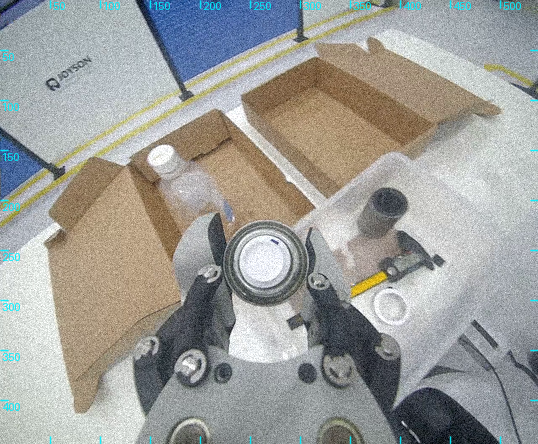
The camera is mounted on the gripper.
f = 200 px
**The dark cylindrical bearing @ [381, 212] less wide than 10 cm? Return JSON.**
{"estimate": true}

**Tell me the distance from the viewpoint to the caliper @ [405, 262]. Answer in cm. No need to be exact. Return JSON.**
{"estimate_cm": 29}

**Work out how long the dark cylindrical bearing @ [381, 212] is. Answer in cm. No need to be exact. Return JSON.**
{"estimate_cm": 9}

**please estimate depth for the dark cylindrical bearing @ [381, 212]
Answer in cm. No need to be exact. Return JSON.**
{"estimate_cm": 27}

